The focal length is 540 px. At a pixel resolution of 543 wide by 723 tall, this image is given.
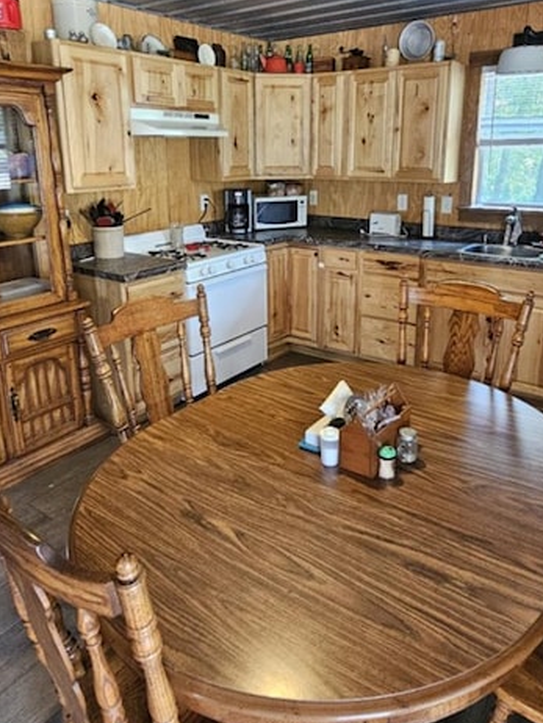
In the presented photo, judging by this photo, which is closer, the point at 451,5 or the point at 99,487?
the point at 99,487

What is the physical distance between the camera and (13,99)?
2446mm

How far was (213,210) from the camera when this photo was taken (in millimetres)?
4207

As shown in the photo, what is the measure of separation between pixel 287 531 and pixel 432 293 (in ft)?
4.07

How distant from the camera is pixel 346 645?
0.97 metres

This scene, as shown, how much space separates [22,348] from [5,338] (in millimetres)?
103

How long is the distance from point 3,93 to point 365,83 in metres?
2.43

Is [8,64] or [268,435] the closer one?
[268,435]

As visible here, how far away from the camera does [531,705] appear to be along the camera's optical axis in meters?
1.16

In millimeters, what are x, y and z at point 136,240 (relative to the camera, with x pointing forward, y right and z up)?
(3617, -911, 856)

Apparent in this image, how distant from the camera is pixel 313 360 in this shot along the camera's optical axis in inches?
169

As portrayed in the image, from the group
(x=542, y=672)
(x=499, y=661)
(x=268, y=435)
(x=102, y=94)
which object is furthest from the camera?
(x=102, y=94)

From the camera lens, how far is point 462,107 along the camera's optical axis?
356 centimetres

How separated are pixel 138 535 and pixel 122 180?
246cm

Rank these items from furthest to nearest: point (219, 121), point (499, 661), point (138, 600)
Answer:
point (219, 121) → point (499, 661) → point (138, 600)

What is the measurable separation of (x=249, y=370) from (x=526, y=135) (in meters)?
2.54

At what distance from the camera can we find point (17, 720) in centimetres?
174

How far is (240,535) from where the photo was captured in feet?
4.07

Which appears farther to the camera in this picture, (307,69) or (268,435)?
(307,69)

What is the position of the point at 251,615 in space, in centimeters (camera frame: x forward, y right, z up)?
(104, -3, -44)

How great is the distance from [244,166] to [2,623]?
10.3ft

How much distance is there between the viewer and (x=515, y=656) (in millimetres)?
965

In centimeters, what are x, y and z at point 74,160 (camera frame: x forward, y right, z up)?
(284, -107, 112)
